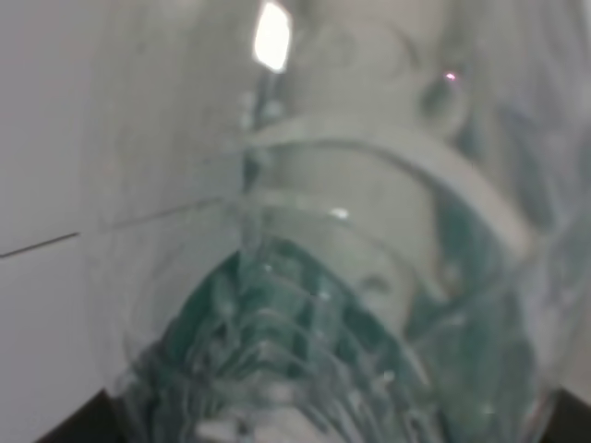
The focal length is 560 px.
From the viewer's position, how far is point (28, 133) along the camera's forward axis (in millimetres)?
332

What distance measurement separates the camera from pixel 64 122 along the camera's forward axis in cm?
33.7

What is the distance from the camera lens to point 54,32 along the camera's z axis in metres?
0.33

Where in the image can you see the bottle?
[305,331]

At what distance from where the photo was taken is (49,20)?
0.33 metres

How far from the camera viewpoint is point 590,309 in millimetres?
265
